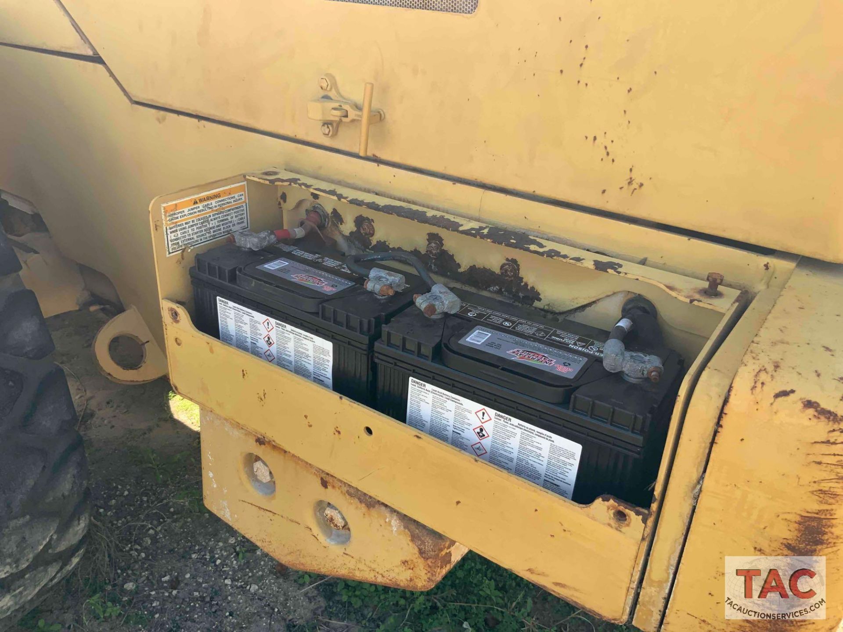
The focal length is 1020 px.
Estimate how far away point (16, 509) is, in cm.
126.3
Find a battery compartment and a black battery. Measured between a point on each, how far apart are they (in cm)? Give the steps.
Battery compartment: pixel (434, 460), depth ≈ 106.2 cm
Black battery: pixel (529, 395), depth ≈ 101.7 cm
Offset across the image ≈ 11.8 cm
Depth offset = 106.2 − 101.7 = 4.5 cm
Straight-line distance = √(offset across the image² + depth offset²) = √(11.8² + 4.5²) = 12.6 cm
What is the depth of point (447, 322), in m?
1.117
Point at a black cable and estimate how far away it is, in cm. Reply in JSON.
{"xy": [388, 257], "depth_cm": 120.8}
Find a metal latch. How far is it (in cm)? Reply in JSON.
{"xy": [343, 110], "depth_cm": 122.1}
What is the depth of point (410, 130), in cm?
119.6
